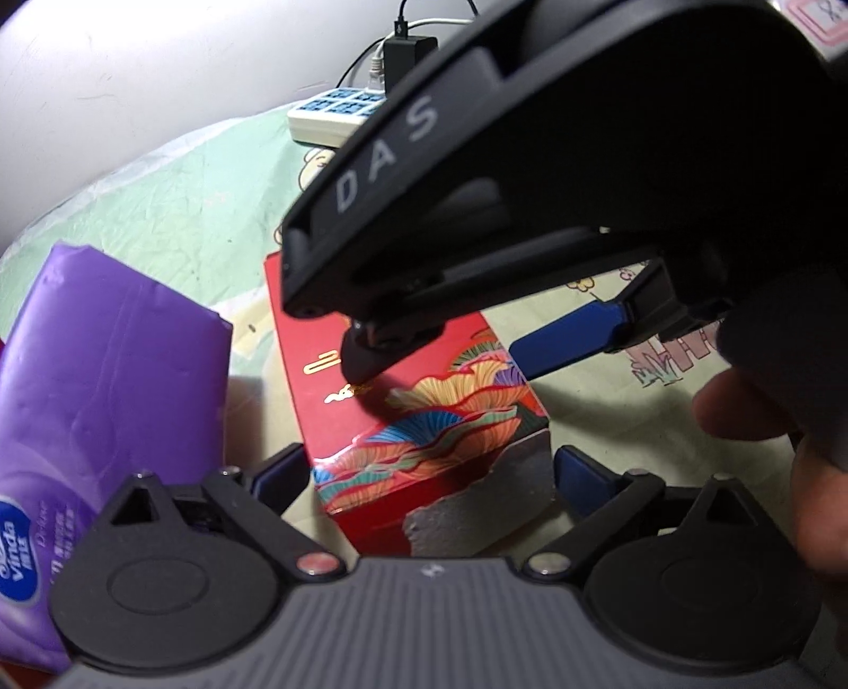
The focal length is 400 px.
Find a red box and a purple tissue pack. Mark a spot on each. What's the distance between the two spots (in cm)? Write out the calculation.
Red box: at (404, 441), depth: about 10.9 cm
Purple tissue pack: at (113, 367), depth: about 9.9 cm
Offset across the image: about 10.2 cm
Depth offset = 10.9 - 9.9 = 1.0 cm
Distance = sqrt(offset across the image^2 + depth offset^2) = sqrt(10.2^2 + 1.0^2) = 10.2 cm
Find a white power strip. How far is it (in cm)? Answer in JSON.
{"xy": [328, 118], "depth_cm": 29.2}
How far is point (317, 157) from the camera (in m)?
0.311
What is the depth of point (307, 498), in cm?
14.6
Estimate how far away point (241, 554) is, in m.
0.057
